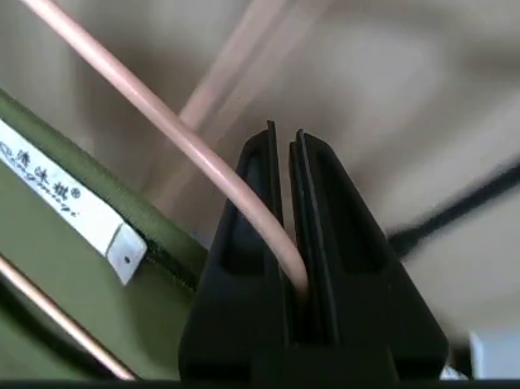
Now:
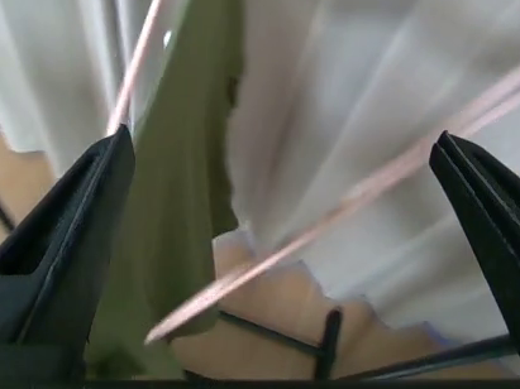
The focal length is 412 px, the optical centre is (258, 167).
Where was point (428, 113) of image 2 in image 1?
[289, 65]
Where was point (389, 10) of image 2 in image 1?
out of view
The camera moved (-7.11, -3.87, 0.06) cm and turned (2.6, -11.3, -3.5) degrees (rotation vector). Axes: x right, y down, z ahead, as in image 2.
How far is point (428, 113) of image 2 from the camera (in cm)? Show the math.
In image 1: (289, 65)
Lens distortion: small
Corrected for the turn = (289, 65) rotated by (-2.6, 11.3, 3.5) degrees = (378, 86)
Disparity in x = 378 − 428 = -50 px
Pixels from centre = 378 − 258 = 120 px
Depth = (focal length × move right − pixels from centre × move ahead) / disparity = (412 × (-7.11) − 120 × 0.06) / (-50) = (-2929.32 − 7.2) / (-50) = -2936.52 / (-50) = 58.7 cm
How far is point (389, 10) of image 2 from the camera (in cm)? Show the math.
In image 1: out of view, so can't triangulate
Depth by eye ≈ 48.3 cm
